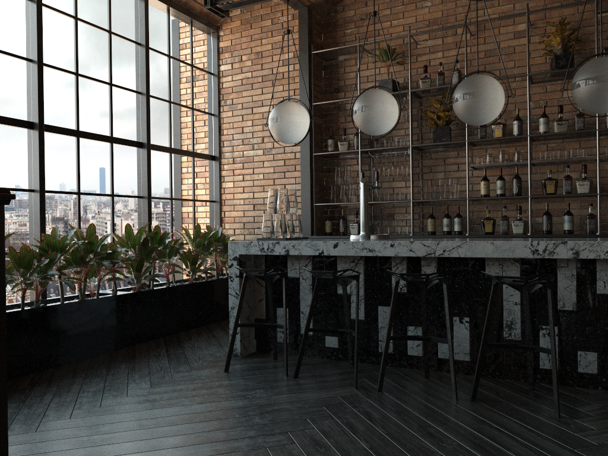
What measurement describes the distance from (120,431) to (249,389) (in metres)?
0.86

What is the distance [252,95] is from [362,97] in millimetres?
2787

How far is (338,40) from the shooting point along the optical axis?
6.21 m

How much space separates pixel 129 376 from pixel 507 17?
4.57 m

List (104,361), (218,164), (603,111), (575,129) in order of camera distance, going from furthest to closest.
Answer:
(218,164)
(575,129)
(104,361)
(603,111)

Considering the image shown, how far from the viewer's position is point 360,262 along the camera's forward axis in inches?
151

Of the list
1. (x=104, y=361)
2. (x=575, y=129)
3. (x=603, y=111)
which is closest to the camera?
(x=603, y=111)

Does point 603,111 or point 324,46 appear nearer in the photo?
point 603,111

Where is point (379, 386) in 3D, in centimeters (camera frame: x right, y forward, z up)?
(45, 318, -96)

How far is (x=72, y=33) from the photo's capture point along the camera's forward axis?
4711 millimetres

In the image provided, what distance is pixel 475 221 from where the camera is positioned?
5510 millimetres

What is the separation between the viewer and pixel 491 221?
5209 mm

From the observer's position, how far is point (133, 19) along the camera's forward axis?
17.6 feet

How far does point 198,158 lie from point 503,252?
406 centimetres

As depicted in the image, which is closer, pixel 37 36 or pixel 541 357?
pixel 541 357

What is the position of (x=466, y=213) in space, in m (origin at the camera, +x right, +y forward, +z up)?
(1.72, 5.55, 0.15)

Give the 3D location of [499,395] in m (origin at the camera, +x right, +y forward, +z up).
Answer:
(1.14, 3.09, -0.98)

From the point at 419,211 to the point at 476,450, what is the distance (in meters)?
3.57

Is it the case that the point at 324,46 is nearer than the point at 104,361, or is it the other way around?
the point at 104,361

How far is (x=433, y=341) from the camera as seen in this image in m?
3.34

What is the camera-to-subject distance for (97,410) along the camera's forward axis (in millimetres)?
2923

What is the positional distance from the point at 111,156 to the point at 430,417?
3816mm

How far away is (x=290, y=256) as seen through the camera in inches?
161
